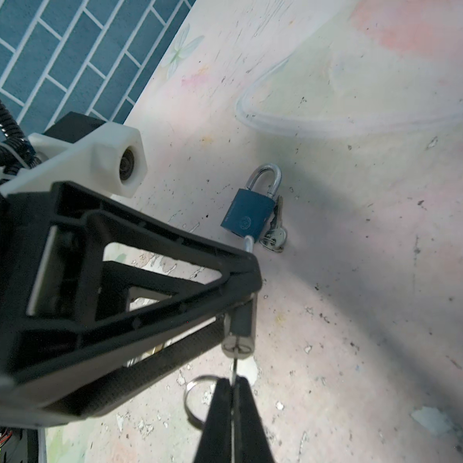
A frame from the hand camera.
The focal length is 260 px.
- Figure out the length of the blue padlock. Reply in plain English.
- The span of the blue padlock along its longest direction is 6.8 centimeters.
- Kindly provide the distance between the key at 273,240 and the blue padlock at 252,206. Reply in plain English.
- Straight-line distance, the key at 273,240 to the blue padlock at 252,206: 3.0 centimeters.
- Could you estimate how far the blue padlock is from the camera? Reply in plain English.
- The distance from the camera to the blue padlock is 20.5 centimeters.
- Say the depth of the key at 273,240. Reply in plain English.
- In this image, the depth of the key at 273,240 is roughly 19.7 centimeters.
